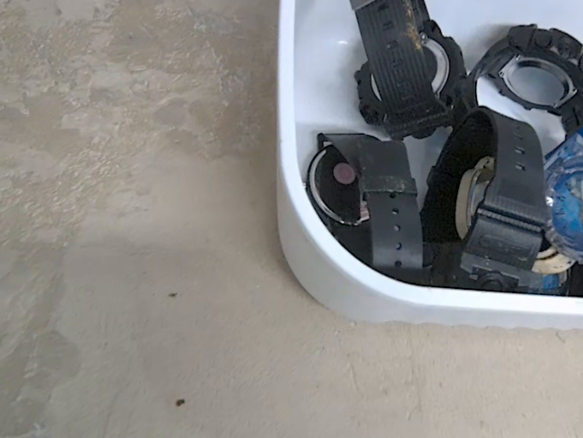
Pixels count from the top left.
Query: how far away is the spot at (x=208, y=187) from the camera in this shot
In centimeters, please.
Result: 25.4cm.
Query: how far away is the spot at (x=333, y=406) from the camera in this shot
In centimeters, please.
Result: 22.7cm.
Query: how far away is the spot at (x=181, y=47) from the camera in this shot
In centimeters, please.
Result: 28.0cm.
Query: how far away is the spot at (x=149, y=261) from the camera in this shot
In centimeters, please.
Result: 23.7cm.
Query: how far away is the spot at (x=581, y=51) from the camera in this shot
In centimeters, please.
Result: 26.6cm.
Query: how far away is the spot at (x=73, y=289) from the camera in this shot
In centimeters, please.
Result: 22.8cm.
